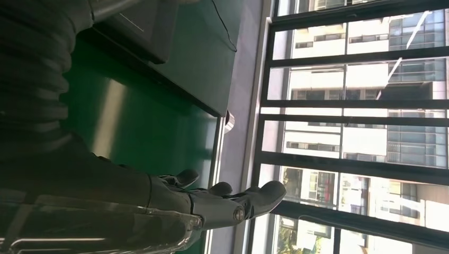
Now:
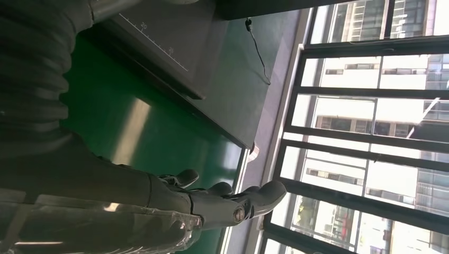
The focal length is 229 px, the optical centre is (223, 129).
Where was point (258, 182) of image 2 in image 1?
[240, 160]
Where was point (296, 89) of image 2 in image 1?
[268, 63]
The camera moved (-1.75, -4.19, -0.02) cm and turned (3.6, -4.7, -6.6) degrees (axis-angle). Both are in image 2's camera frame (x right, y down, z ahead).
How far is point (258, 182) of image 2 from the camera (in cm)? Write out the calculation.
Match in image 1: (240, 160)
Lens distortion: small
Corrected for the turn = (240, 160) rotated by (-3.6, 4.7, 6.6) degrees = (255, 178)
Parallax in y = 178 − 182 = -4 px, too small to triangulate
Depth by eye ≈ 197.9 cm
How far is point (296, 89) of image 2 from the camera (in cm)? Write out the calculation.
Match in image 1: (268, 63)
Lens distortion: small
Corrected for the turn = (268, 63) rotated by (-3.6, 4.7, 6.6) degrees = (294, 84)
Parallax in y = 84 − 89 = -5 px, too small to triangulate
Depth by eye ≈ 225.3 cm
